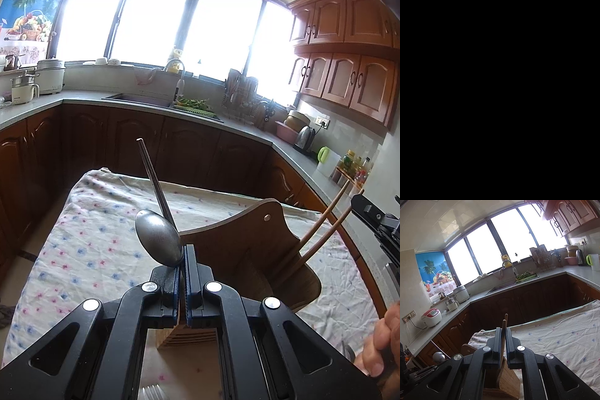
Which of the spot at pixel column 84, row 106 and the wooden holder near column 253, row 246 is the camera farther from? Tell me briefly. Farther: the spot at pixel column 84, row 106
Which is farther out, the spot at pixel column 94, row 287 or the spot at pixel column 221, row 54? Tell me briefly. Probably the spot at pixel column 221, row 54.
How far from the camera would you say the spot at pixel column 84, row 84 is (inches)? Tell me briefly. The depth is 48.8 in.
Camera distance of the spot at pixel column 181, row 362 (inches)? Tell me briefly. About 6.4 in.
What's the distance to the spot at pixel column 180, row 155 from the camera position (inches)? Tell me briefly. It's 46.9 in away.
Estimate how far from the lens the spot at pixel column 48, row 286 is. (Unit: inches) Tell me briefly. Roughly 6.9 in.
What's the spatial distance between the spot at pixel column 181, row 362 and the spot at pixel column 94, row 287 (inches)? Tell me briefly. About 5.9 in.
